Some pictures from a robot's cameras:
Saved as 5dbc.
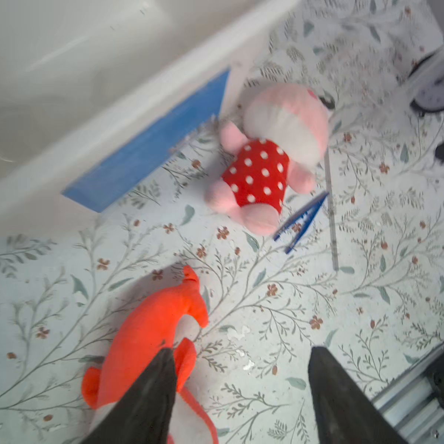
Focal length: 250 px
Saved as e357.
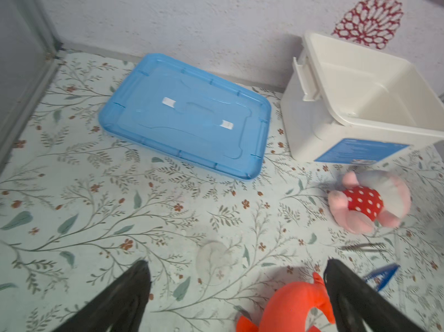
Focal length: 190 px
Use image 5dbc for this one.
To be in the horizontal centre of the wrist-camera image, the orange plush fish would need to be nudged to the right.
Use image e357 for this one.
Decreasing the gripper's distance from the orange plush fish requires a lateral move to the right.
